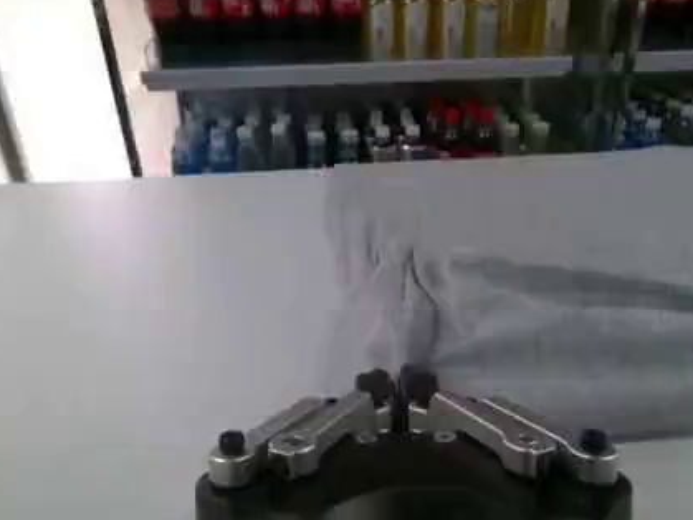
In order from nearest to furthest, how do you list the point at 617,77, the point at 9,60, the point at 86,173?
the point at 617,77 < the point at 9,60 < the point at 86,173

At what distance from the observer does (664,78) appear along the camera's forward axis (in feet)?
4.056

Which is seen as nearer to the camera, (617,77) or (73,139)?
(617,77)

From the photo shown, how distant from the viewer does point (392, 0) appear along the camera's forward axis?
1074mm

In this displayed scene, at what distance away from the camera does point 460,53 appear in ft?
3.652

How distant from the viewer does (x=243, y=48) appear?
1.074 meters

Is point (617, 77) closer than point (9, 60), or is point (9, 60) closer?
point (617, 77)

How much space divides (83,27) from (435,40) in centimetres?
114.5

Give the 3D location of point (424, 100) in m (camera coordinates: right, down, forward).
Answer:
(0.173, -0.354, 1.200)

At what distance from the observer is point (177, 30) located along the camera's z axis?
1.054 metres

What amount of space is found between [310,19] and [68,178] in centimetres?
123.1

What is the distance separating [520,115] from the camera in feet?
3.901

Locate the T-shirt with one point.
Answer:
(626, 320)

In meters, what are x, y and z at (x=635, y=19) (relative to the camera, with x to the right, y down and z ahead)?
(0.540, -0.448, 0.985)

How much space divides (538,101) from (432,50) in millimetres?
330

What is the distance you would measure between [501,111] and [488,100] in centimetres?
4.3

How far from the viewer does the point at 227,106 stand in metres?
1.208

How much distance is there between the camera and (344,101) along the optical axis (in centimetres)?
121.6
